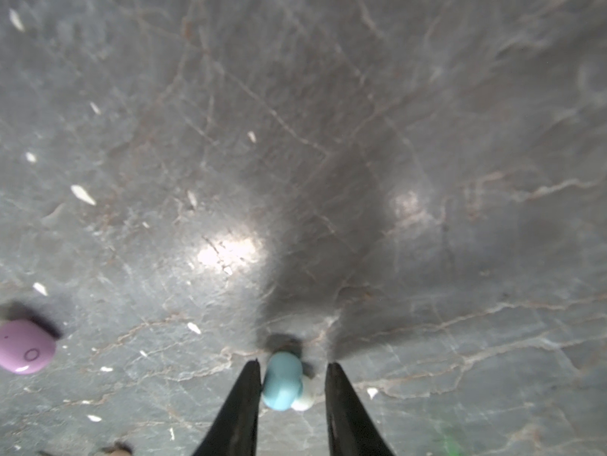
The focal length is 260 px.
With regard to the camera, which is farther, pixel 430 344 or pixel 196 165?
pixel 430 344

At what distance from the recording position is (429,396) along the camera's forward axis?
0.362 feet

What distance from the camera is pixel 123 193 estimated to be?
7.2 cm

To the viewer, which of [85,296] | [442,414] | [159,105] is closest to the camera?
[159,105]

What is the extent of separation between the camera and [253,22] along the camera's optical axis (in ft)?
0.17

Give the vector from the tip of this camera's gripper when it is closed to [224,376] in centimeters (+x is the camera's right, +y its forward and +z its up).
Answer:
(-3.1, 1.9, -1.1)

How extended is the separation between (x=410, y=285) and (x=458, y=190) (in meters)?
0.03

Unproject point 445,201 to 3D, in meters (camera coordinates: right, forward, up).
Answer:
(0.037, 0.068, 0.006)

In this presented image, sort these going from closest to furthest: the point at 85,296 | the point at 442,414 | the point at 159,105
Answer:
the point at 159,105 < the point at 85,296 < the point at 442,414

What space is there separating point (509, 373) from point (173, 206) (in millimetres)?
132

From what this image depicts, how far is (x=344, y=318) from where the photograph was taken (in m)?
0.09

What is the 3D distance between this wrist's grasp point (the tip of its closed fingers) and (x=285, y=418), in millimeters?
52

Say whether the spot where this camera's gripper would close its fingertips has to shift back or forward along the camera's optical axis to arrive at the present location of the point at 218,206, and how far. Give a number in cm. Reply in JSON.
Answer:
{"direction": "back", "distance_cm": 2.2}

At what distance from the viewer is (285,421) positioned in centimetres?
12.9

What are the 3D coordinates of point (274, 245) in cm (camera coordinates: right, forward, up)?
(-0.9, 7.8, -0.5)

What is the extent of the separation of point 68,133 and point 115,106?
0.055 ft

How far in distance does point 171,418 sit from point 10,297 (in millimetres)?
93

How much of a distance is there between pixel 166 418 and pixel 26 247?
4.25 inches

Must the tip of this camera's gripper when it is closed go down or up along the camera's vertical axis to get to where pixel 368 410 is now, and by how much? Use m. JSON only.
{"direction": "down", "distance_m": 0.028}

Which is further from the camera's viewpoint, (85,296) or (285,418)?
(285,418)

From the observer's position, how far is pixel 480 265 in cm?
7.7

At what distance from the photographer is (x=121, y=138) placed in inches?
2.53

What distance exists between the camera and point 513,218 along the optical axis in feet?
0.23

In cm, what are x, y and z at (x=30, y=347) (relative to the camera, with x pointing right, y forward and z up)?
(-10.7, 9.5, -4.4)

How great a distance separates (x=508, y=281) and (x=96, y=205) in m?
0.13

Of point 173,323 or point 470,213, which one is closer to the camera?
point 470,213

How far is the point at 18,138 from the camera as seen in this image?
6.5 centimetres
